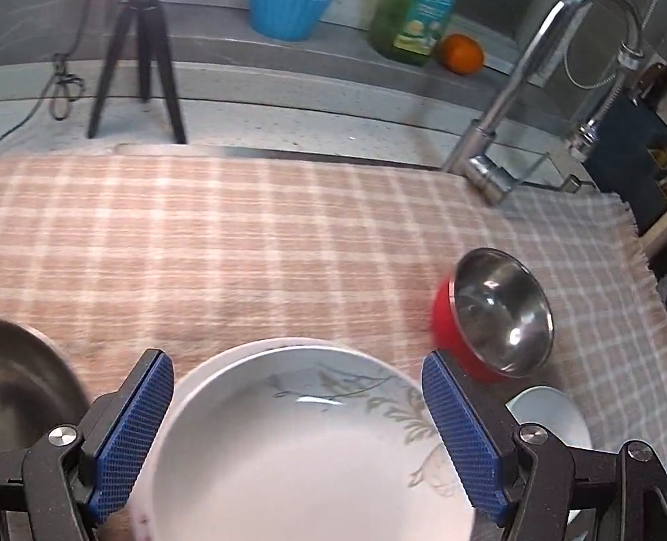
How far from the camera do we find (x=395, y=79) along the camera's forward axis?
513mm

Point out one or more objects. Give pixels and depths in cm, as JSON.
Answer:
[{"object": "red-sided steel bowl", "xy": [498, 313], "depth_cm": 33.7}, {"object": "white bowl", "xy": [550, 414], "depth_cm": 26.5}, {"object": "checked cloth", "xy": [208, 238], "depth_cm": 31.0}]

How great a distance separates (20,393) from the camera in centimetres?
15.8

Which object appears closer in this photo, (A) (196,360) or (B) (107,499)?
(B) (107,499)

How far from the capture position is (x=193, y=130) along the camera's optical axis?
1.387 feet

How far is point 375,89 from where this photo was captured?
0.512 metres

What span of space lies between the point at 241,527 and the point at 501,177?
43.3cm

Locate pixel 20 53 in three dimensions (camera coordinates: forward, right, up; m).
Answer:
(0.323, -0.377, 0.261)

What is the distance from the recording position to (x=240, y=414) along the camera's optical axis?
21.6cm

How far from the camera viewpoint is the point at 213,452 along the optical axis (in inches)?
7.83

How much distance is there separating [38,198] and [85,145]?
0.115 metres

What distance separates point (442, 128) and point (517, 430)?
0.590 meters

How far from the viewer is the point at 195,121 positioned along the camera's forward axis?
1.422ft

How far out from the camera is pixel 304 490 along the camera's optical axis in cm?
21.3

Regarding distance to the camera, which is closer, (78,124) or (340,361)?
(340,361)

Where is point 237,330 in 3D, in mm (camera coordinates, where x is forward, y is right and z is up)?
(276, -67, -43)

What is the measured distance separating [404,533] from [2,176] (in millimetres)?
427

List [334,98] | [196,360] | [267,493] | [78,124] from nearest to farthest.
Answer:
1. [267,493]
2. [196,360]
3. [78,124]
4. [334,98]
